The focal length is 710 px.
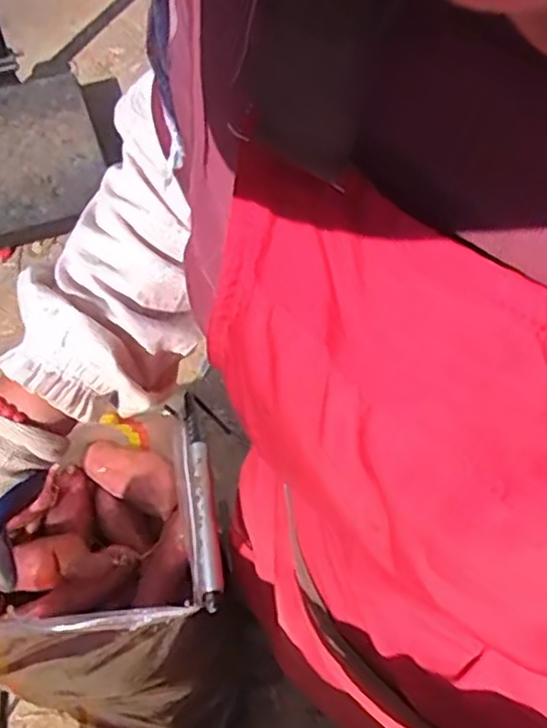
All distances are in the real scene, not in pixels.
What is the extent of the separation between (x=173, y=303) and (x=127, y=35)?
1.675m

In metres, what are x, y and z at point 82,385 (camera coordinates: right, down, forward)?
(-0.119, 0.013, 0.440)

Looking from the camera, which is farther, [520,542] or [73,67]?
[73,67]

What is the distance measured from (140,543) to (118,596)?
0.210ft

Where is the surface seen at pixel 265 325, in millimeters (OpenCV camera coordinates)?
(-3, -13, 243)

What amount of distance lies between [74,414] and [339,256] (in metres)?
0.282

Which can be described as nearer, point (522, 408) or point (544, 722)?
point (522, 408)

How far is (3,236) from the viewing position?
146.2 cm

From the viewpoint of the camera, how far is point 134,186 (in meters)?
0.443

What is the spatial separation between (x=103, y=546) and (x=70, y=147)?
1066 millimetres

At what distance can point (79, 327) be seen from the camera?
1.344 ft

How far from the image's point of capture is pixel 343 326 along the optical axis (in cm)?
21.1

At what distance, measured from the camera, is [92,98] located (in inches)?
67.04

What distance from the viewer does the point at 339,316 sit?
0.212m

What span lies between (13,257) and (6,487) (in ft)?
4.123

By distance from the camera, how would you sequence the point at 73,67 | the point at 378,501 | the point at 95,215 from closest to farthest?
the point at 378,501, the point at 95,215, the point at 73,67

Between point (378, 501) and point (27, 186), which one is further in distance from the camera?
point (27, 186)

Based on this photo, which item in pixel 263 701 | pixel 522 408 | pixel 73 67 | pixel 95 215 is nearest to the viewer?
pixel 522 408

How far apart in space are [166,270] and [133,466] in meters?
0.422

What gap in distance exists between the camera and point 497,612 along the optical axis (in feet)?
0.673

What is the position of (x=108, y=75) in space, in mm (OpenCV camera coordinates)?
(-421, -736, 1777)

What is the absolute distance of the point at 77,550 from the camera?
75.8cm

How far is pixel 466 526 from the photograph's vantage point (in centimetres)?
19.9
